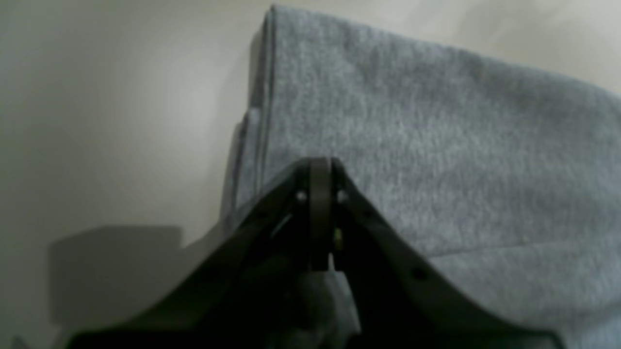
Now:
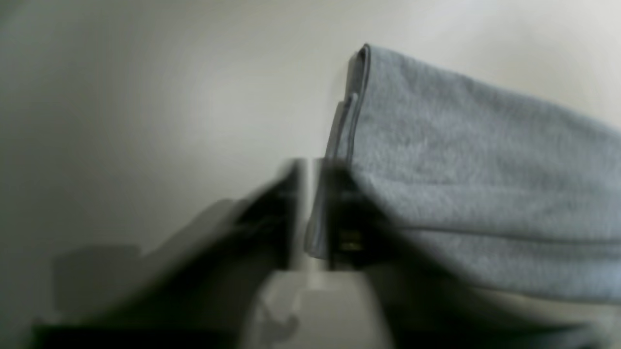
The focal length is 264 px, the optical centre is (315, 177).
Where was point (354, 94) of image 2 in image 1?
moved
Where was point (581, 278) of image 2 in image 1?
out of view
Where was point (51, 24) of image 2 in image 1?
out of view
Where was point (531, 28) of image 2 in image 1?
out of view
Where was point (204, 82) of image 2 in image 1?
out of view
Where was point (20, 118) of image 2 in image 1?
out of view
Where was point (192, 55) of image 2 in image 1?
out of view
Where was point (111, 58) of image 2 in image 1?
out of view
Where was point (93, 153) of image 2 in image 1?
out of view
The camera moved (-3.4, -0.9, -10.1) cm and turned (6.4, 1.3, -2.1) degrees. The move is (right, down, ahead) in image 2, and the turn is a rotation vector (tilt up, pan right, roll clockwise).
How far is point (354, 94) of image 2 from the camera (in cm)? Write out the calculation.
Same point in image 1: it moved, so can't triangulate
Depth by eye ~ 19.1 cm
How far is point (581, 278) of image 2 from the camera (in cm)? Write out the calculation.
Same point in image 1: out of view, so can't triangulate
Depth by eye ~ 20.3 cm
